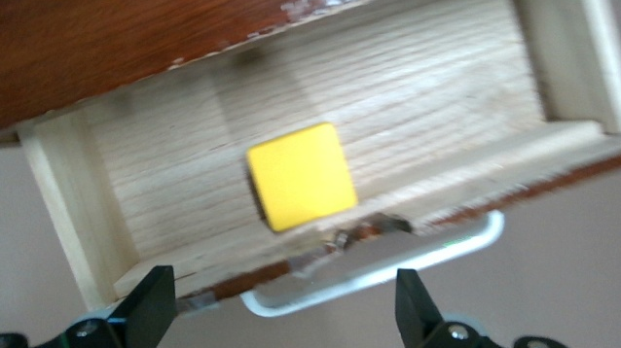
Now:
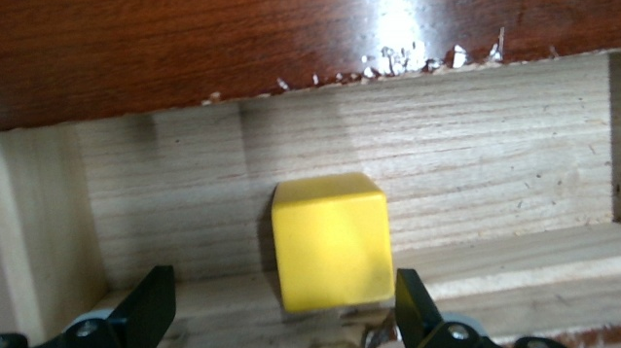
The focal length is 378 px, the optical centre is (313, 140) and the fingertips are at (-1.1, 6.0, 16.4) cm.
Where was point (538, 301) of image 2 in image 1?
[473, 185]
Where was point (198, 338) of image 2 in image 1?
[210, 266]
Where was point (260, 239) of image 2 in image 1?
[253, 193]
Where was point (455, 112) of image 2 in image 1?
[388, 58]
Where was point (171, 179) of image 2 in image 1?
[173, 158]
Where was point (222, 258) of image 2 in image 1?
[226, 214]
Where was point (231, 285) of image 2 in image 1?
[234, 232]
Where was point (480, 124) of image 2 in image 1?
[411, 64]
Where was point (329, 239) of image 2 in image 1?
[296, 167]
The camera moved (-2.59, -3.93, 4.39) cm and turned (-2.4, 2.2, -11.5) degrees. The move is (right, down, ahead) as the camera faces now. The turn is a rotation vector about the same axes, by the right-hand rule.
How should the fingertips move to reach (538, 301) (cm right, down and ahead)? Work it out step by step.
Match in image 1: (473, 185)
Lens distortion: small
Corrected for the turn = (473, 185) rotated by (2.4, -2.2, 11.5) degrees = (445, 197)
Shift in y = 197 - 301 = -104 px
Pixels from centre = 197 - 140 = 57 px
Depth = (focal length × move down - pixels from centre × move ahead) / shift = (378 × (-3.93) - 57 × 4.39) / (-104) = (-1485.54 - 250.23) / (-104) = -1735.77 / (-104) = 16.7 cm
Right of the camera ≈ 10.1 cm
Down from the camera ≈ 7.2 cm
From the fingertips = (right, down, depth) - fingertips = (10.1, 7.2, 16.7) - (-1.1, 6.0, 16.4) = (11.2, 1.2, 0.3) cm
Is that point where the fingertips would close? no
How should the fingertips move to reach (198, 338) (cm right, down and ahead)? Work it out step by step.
Match in image 1: (210, 266)
Lens distortion: small
Corrected for the turn = (210, 266) rotated by (2.4, -2.2, 11.5) degrees = (174, 226)
Shift in y = 226 - 338 = -112 px
Pixels from centre = 226 - 140 = 86 px
Depth = (focal length × move down - pixels from centre × move ahead) / shift = (378 × (-3.93) - 86 × 4.39) / (-112) = (-1485.54 - 377.54) / (-112) = -1863.08 / (-112) = 16.6 cm
Right of the camera ≈ -5.2 cm
Down from the camera ≈ 8.8 cm
From the fingertips = (right, down, depth) - fingertips = (-5.2, 8.8, 16.6) - (-1.1, 6.0, 16.4) = (-4.1, 2.8, 0.2) cm
Is that point where the fingertips would close? no
